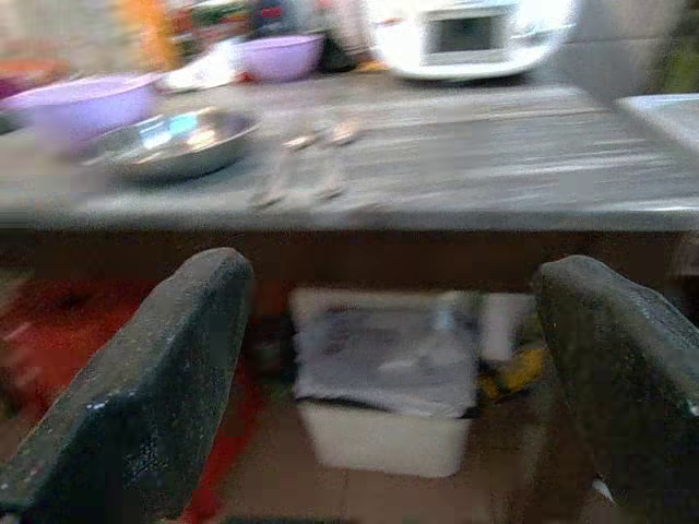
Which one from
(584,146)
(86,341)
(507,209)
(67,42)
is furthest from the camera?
(67,42)

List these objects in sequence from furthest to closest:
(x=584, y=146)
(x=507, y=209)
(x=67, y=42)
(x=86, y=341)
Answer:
(x=67, y=42) > (x=86, y=341) > (x=584, y=146) > (x=507, y=209)

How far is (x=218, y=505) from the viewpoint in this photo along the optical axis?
87.1 cm

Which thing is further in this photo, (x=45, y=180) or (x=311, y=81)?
(x=311, y=81)

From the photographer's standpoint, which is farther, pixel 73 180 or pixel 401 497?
pixel 401 497

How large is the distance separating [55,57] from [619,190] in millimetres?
1059

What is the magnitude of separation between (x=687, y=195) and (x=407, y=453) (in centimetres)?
70.9

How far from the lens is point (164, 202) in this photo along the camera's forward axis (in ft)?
1.185

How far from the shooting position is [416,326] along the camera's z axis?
870 millimetres

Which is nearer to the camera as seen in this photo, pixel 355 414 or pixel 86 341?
pixel 86 341

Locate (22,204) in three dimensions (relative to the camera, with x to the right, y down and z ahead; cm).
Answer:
(-28.3, -4.4, 38.7)

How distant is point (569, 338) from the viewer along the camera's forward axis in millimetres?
84

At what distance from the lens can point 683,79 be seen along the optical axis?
2.527 ft

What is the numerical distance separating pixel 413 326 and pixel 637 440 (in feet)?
2.683

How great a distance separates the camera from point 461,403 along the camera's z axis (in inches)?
29.22

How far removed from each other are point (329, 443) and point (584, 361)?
88.4cm

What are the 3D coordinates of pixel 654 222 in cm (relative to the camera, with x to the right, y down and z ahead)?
(20.3, -2.2, 29.1)

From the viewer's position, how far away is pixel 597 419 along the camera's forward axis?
75mm

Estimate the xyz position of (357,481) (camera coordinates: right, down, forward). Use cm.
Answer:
(2.2, 46.0, 89.6)

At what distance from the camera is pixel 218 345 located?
0.259 feet

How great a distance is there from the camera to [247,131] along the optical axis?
40.1 centimetres

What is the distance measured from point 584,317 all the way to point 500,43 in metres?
0.632

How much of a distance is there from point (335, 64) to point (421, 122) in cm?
40.7
